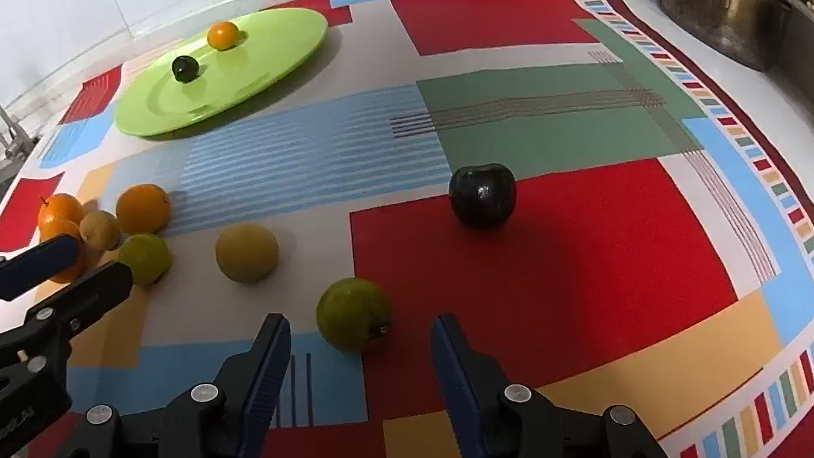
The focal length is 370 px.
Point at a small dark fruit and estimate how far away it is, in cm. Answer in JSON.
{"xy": [479, 192], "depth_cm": 15.0}
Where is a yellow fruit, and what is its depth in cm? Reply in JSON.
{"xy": [245, 249], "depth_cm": 15.6}
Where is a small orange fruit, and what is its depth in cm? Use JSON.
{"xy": [222, 37], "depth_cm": 33.4}
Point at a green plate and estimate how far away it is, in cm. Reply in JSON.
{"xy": [279, 40], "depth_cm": 32.6}
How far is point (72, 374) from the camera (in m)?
0.149
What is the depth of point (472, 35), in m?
0.284
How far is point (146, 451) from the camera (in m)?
0.061
